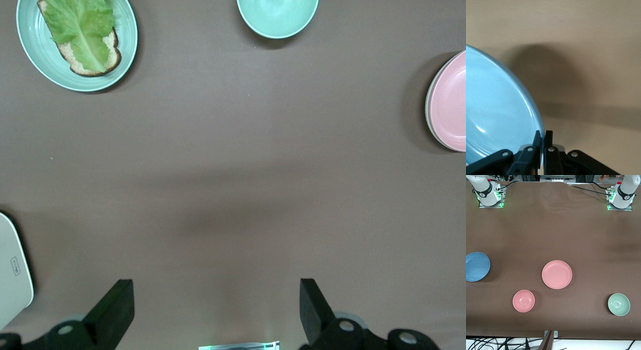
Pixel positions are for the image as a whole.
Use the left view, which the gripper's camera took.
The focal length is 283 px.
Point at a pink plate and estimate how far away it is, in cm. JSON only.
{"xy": [450, 102], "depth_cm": 54.5}
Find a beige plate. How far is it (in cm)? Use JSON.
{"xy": [429, 109], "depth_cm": 53.5}
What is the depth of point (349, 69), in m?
0.53
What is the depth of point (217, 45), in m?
0.51
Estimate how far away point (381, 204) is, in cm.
59.9
